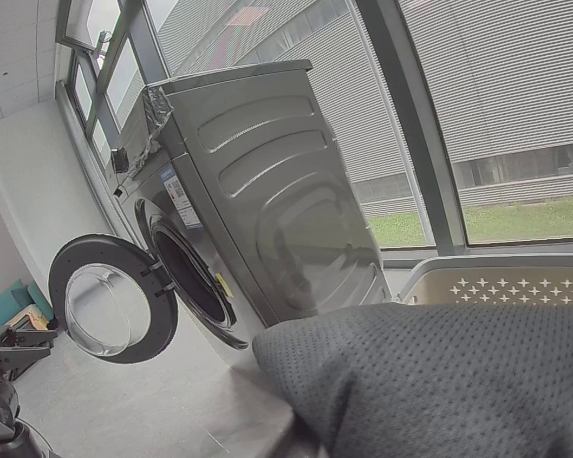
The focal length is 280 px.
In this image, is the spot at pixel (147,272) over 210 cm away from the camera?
no
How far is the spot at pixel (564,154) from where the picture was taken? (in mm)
574 mm
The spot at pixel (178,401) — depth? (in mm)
1009 mm
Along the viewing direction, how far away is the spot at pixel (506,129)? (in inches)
26.5 in
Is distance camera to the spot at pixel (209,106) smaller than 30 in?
yes
